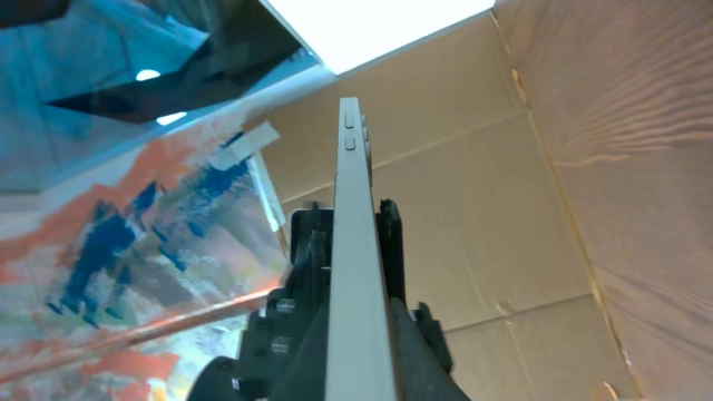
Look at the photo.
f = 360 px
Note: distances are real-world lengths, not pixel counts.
range the point at <66, 244> to the point at <474, 372>:
1158 mm
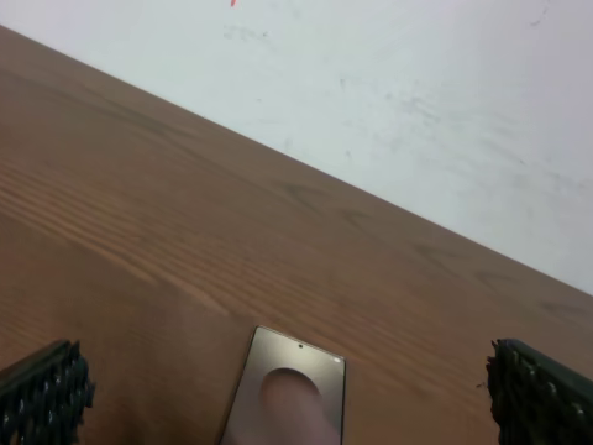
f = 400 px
range the point at <350, 388> to the point at <283, 383>:
61 mm
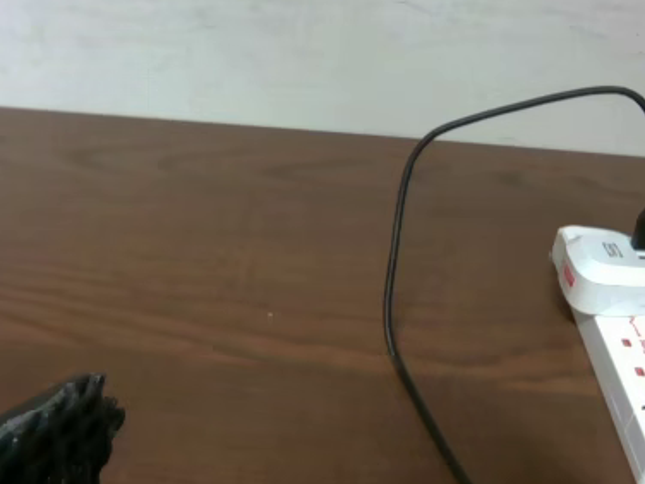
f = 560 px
range the point at <55, 208> to the point at <102, 225>:
53 mm
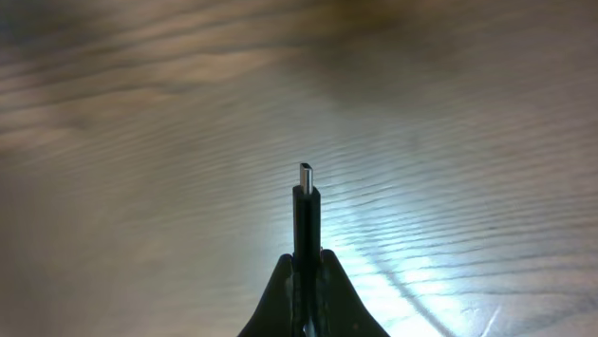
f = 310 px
range the point at <461, 197> to the point at <180, 17>:
192 mm
